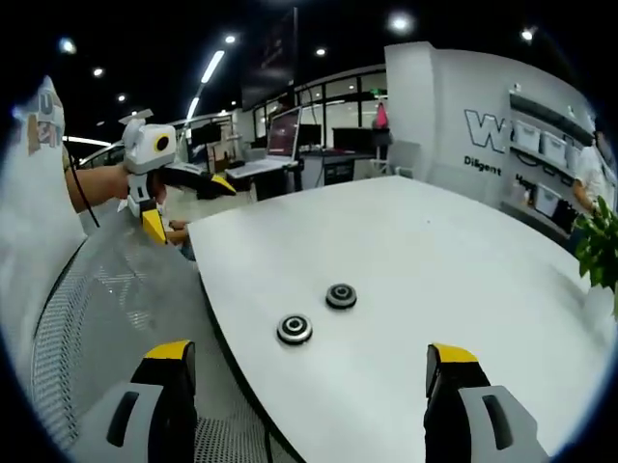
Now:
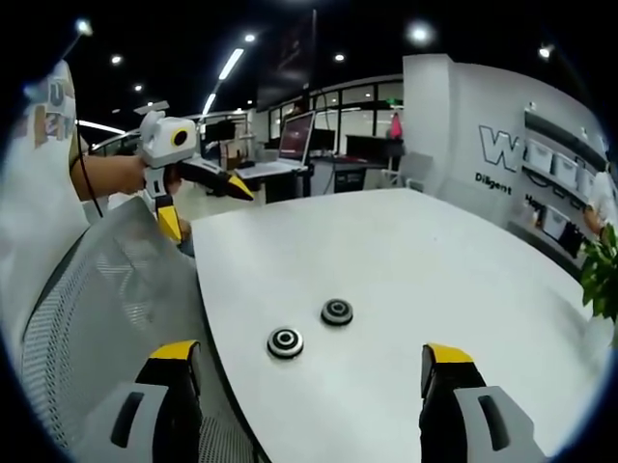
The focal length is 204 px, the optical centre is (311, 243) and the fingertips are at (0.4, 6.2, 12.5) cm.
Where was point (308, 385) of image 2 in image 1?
[318, 370]
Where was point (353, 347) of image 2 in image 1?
[359, 330]
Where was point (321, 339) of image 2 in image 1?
[327, 323]
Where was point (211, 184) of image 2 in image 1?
[195, 185]
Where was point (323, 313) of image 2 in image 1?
[328, 298]
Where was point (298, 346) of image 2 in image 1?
[307, 331]
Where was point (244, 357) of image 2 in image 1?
[255, 346]
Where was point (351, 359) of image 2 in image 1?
[360, 340]
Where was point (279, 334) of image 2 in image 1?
[288, 321]
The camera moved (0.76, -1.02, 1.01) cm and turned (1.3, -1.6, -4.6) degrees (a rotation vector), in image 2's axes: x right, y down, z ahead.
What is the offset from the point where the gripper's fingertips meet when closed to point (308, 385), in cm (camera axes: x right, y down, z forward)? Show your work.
Same point in image 1: (318, 370)
Lens distortion: too large to triangulate
Estimated depth ≈ 18.5 cm
Right of the camera ≈ -0.4 cm
Down from the camera ≈ 15.5 cm
Offset = (right, down, depth) - fingertips = (-0.4, 15.5, 18.5) - (0.4, 6.2, 12.5) = (-0.8, 9.3, 6.0) cm
Is that point where the fingertips would close? no
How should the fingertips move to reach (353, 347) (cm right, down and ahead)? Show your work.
Same point in image 1: (359, 330)
Lens distortion: too large to triangulate
Estimated depth ≈ 23.1 cm
Right of the camera ≈ 5.3 cm
Down from the camera ≈ 13.2 cm
Offset = (right, down, depth) - fingertips = (5.3, 13.2, 23.1) - (0.4, 6.2, 12.5) = (4.9, 7.0, 10.6) cm
Is that point where the fingertips would close? no
